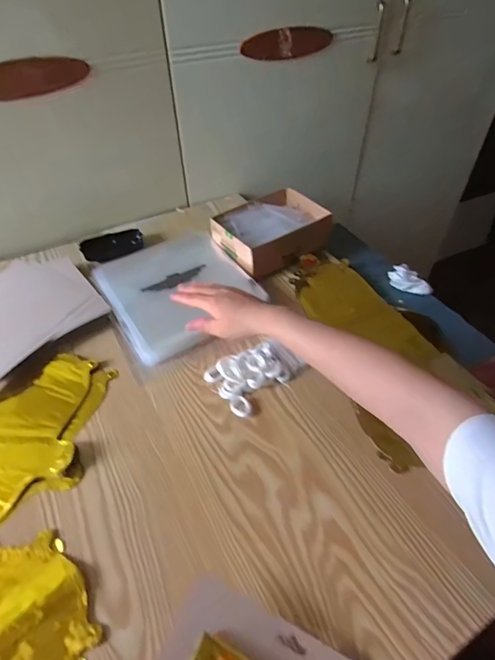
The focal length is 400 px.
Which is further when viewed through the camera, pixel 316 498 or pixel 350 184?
pixel 350 184

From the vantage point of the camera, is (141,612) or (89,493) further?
(89,493)

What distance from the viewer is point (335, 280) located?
68.9 centimetres

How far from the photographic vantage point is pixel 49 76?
60.1cm

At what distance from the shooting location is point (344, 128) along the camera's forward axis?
39.30 inches

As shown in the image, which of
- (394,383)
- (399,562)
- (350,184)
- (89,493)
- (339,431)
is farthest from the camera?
(350,184)

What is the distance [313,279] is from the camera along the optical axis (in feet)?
2.295

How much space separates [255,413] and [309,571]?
18.2cm

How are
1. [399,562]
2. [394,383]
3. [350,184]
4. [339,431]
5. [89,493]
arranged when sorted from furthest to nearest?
1. [350,184]
2. [339,431]
3. [89,493]
4. [399,562]
5. [394,383]

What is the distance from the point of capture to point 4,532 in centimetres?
42.9

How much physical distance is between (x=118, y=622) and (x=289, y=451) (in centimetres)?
23.6

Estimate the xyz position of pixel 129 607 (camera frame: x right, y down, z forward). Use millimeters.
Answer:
(-111, 260, 384)

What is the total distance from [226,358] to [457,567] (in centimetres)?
34.9

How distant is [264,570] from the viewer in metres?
0.405

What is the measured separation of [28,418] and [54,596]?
8.33 inches

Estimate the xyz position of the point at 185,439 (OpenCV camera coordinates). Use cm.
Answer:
(-7.6, 13.5, 49.8)

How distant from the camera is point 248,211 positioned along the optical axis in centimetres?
72.5

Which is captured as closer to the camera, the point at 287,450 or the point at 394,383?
the point at 394,383

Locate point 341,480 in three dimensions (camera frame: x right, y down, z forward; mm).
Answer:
(109, 174, 464)

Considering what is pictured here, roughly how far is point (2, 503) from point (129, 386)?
18.7 centimetres

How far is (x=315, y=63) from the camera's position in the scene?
93.3 centimetres

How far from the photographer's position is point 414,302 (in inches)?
27.73

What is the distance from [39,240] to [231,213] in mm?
357
